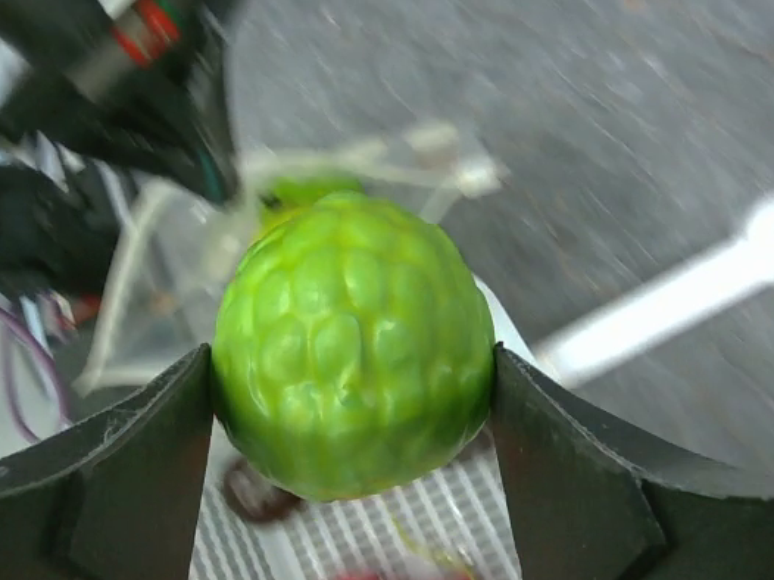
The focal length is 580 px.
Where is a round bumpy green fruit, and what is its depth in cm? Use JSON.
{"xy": [353, 342], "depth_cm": 11.7}
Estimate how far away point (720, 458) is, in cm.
37.5
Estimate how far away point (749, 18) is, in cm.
42.1
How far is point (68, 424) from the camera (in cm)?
50.0
